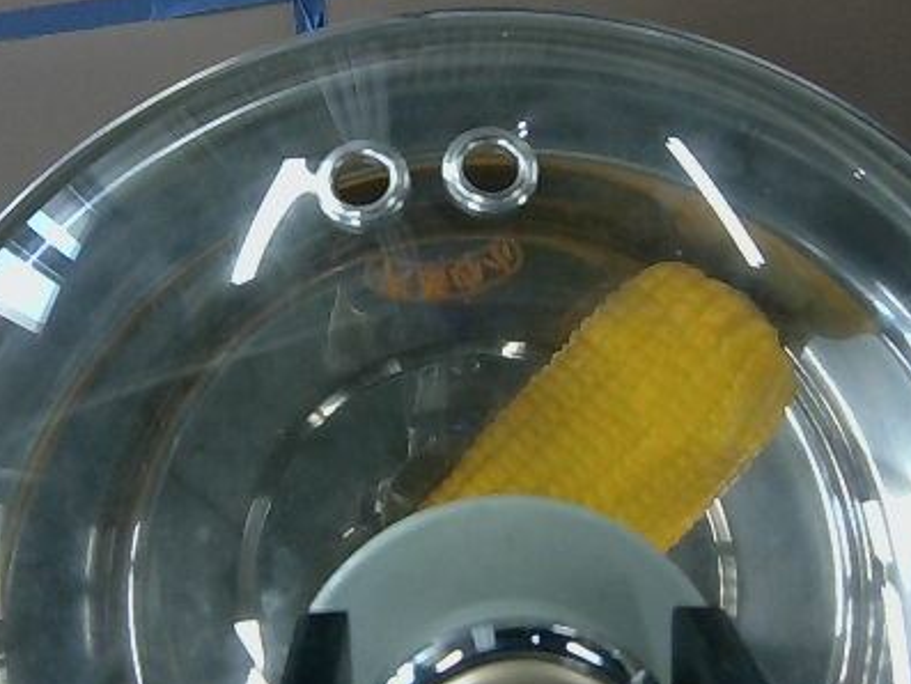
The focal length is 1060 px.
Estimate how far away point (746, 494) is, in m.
0.277
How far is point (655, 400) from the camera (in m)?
0.236
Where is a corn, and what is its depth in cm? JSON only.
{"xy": [666, 391], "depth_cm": 23.6}
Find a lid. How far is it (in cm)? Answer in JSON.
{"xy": [198, 368], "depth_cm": 26.1}
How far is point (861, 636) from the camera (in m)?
0.261
